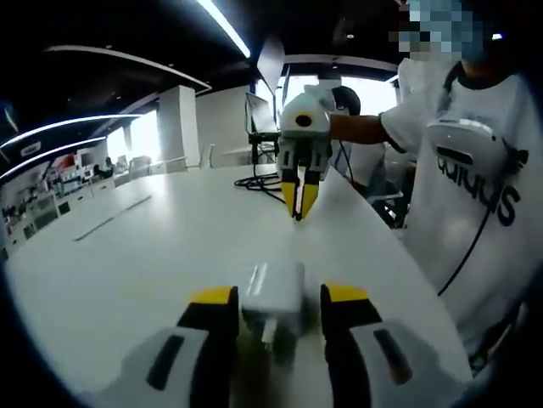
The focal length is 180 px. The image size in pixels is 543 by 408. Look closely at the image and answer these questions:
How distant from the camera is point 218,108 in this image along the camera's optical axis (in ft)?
15.471

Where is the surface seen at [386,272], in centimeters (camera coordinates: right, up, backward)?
(10.6, -6.6, -13.7)

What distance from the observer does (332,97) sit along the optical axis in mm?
229

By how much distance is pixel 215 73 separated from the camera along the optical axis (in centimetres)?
361.4

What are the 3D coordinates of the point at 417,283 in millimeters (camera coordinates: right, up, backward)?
(131, -73, -112)

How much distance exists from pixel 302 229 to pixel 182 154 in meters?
4.610

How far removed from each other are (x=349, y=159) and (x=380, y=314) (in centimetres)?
93.1

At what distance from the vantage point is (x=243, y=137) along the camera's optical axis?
16.281ft

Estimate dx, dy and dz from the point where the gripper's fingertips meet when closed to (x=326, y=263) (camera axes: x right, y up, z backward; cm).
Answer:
(5.2, -0.9, -4.0)

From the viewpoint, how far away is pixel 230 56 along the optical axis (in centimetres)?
290.8

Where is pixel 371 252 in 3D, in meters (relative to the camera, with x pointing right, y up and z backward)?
(0.105, -0.053, -0.170)

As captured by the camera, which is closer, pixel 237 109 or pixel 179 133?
pixel 179 133

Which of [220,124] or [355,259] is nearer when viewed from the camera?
[355,259]

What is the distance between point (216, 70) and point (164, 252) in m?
4.979

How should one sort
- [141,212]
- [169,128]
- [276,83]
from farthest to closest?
[169,128] > [276,83] > [141,212]

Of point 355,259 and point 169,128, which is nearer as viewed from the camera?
point 355,259

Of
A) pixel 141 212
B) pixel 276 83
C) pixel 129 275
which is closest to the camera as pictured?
pixel 129 275

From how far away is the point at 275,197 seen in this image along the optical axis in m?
0.360

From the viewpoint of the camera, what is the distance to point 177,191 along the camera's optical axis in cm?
48.3

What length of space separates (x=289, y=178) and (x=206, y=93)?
5923mm

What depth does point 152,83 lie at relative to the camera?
289.2 centimetres

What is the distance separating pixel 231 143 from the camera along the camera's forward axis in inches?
198.13

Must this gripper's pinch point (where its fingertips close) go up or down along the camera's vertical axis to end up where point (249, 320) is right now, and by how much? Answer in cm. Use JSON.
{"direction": "down", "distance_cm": 1.8}

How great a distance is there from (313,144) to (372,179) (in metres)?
0.755

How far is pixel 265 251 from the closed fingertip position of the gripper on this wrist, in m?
0.070

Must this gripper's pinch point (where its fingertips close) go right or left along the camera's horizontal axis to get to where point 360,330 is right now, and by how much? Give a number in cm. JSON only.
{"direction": "right", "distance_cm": 3.6}

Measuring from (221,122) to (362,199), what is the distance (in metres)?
5.442
